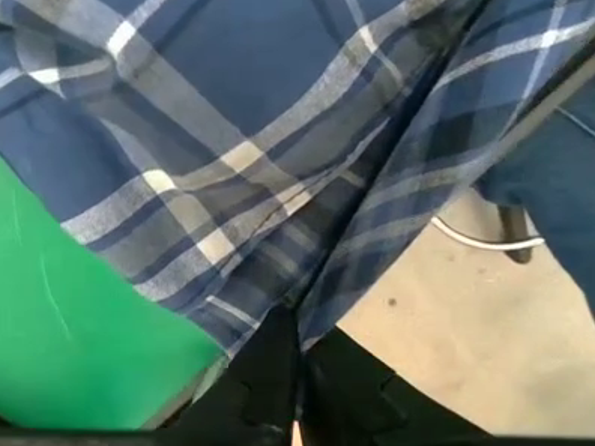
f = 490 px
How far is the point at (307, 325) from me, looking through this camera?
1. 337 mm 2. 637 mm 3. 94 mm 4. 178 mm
3
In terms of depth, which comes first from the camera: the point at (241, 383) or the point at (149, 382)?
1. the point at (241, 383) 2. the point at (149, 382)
1
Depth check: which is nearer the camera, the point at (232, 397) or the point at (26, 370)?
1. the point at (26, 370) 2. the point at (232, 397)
2
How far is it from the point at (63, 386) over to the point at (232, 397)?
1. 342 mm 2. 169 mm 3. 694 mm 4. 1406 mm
2
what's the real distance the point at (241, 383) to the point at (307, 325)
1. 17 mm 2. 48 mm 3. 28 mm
3
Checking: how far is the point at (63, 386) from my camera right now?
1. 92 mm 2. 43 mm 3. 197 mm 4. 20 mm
3
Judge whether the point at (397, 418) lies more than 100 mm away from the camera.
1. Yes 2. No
2
